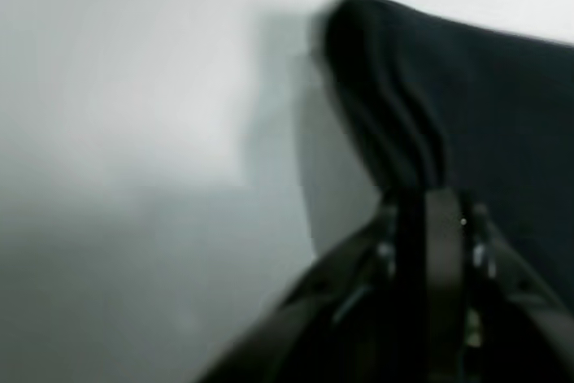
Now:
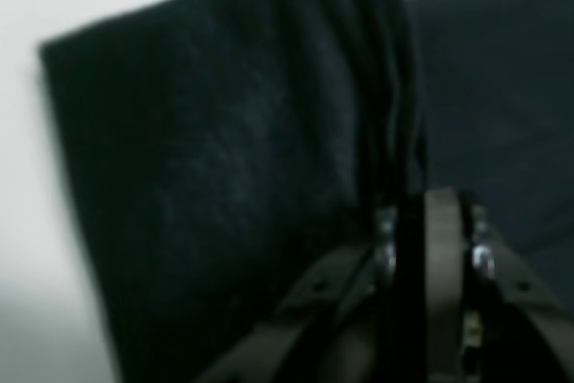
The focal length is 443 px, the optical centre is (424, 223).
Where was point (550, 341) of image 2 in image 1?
on the gripper
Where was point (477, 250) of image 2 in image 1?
on the gripper
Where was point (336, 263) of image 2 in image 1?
on the gripper
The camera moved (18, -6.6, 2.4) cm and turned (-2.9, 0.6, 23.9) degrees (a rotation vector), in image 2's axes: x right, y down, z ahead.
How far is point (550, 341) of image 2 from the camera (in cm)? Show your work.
In image 1: it moves with the camera, so can't triangulate
Depth ≈ 7.0 cm
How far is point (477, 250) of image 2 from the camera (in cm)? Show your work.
In image 1: it moves with the camera, so can't triangulate
Depth ≈ 9.7 cm
